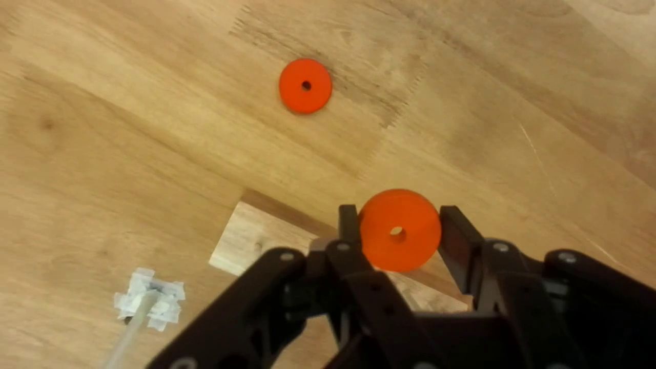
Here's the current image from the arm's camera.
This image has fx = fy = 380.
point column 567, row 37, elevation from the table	0 mm
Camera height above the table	281 mm
